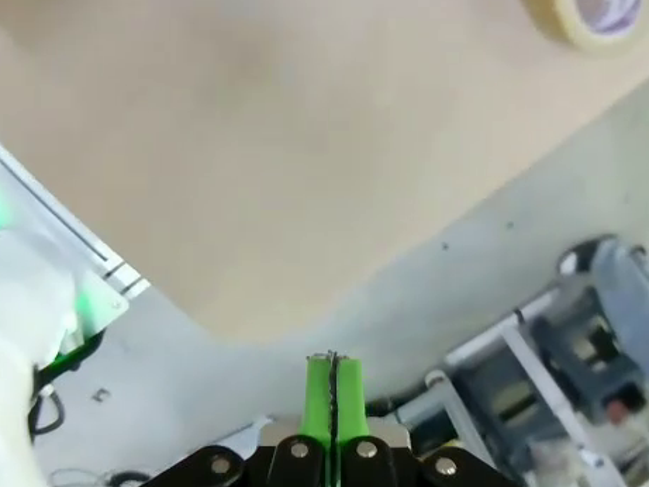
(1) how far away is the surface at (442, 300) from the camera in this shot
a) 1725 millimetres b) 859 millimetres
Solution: a) 1725 millimetres
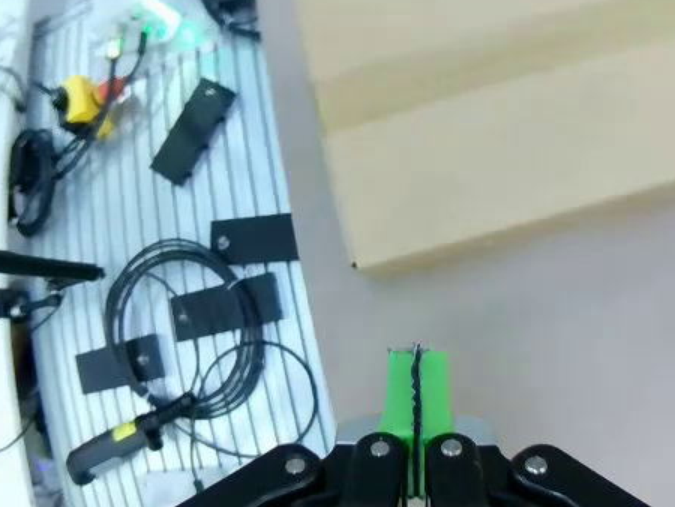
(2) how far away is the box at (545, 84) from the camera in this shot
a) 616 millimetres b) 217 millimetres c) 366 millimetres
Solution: c) 366 millimetres
